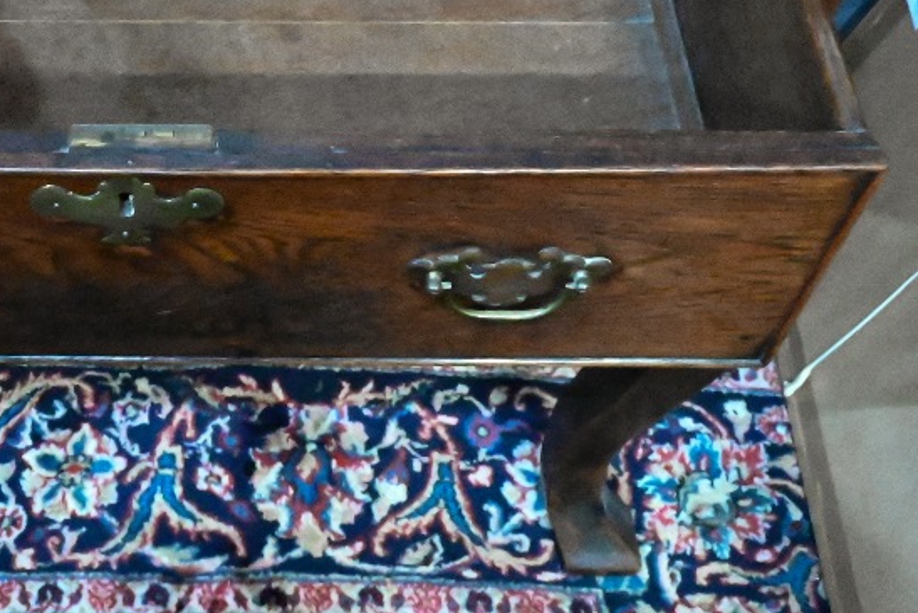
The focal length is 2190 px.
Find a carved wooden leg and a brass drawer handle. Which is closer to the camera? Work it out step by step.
Carved wooden leg: pixel (593, 454), depth ≈ 138.6 cm
Brass drawer handle: pixel (507, 281), depth ≈ 108.7 cm
Compare the depths: 108.7 < 138.6
Closer: brass drawer handle
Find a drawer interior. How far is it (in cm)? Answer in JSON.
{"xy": [160, 9], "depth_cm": 128.6}
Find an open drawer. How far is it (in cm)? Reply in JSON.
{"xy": [148, 120], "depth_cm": 123.6}
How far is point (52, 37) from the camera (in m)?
1.27
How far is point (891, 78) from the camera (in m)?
1.47
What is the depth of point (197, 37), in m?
1.27
